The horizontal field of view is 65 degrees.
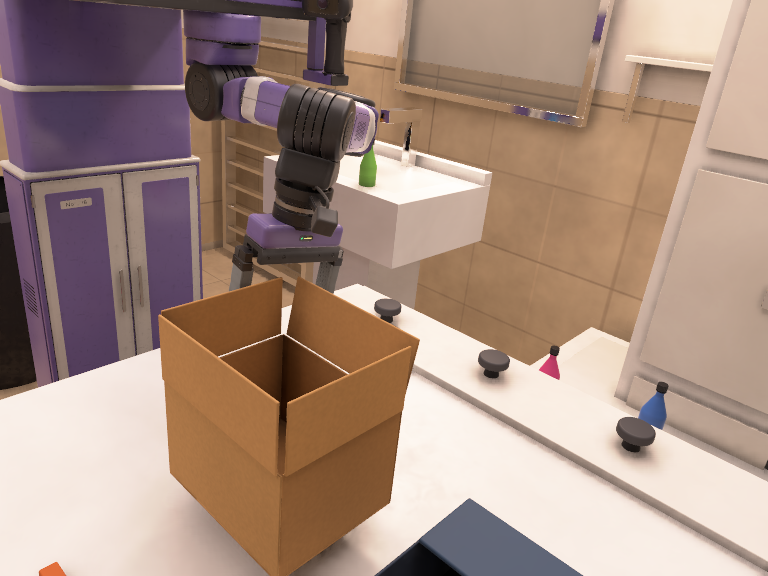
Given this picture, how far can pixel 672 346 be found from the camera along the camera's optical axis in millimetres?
1558

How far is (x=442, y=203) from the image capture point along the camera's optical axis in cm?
177.0

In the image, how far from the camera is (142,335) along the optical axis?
1.919 metres

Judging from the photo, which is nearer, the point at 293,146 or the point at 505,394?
the point at 293,146

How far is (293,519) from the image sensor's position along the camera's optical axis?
558 mm

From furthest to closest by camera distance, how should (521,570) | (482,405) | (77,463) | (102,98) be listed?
(102,98)
(482,405)
(77,463)
(521,570)

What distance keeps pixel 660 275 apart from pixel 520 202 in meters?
0.850

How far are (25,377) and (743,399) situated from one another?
2.373 m

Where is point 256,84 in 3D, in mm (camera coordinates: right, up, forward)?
(-239, 381, 1132)

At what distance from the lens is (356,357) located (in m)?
0.673

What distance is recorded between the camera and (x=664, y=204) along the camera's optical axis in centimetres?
196.2

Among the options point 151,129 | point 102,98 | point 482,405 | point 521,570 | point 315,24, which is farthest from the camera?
point 151,129

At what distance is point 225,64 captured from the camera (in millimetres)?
1213

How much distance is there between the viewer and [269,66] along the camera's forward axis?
10.337ft

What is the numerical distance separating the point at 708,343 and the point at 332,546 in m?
1.197

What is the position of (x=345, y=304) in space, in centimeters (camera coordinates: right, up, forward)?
(-4.3, -1.9, 68.0)

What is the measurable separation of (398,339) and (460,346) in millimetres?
481

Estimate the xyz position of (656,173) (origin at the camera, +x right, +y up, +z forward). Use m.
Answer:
(0.881, 0.370, 1.956)

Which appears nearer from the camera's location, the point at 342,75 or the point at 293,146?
the point at 293,146

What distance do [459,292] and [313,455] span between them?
2.138m

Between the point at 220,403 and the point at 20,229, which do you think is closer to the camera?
the point at 220,403

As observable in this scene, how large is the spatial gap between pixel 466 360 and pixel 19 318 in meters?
1.848

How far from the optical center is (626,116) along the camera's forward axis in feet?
6.299
